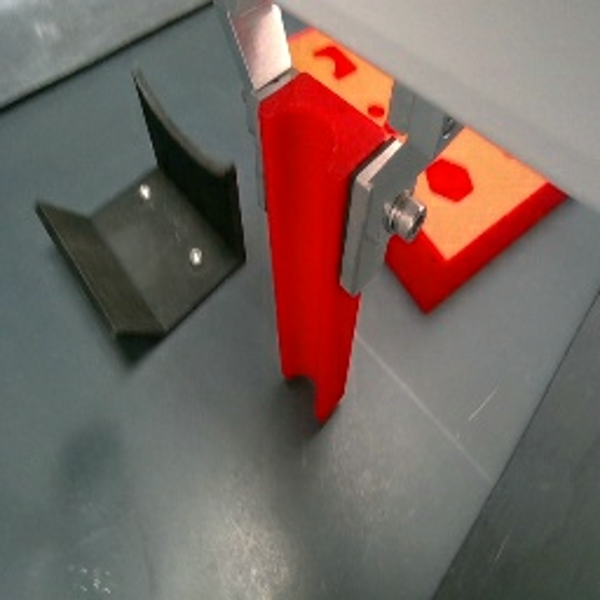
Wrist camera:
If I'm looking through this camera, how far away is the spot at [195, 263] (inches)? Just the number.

11

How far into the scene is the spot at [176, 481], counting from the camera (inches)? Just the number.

9

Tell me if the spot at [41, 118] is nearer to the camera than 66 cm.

yes

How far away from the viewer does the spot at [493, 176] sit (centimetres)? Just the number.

27

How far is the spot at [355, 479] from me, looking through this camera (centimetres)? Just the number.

23

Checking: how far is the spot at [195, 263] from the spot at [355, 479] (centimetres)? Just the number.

16

